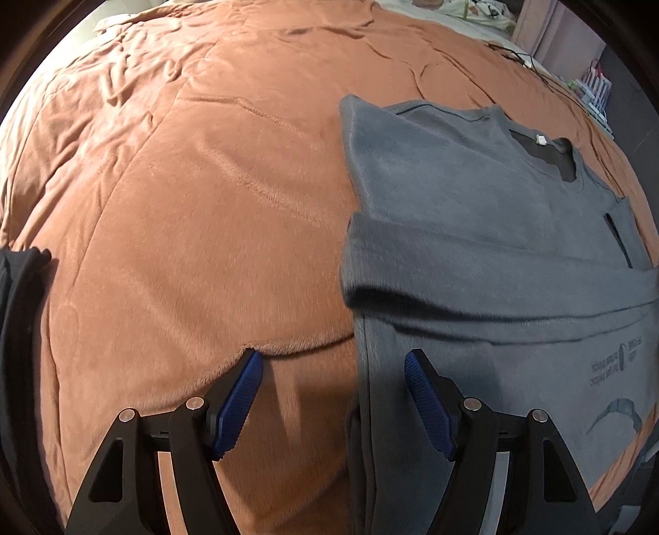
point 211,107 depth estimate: 20 cm
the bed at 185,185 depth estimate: 16 cm
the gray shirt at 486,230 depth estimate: 14 cm
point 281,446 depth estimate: 10 cm
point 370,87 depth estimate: 21 cm
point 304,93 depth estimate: 20 cm
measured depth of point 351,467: 10 cm
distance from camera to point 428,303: 11 cm
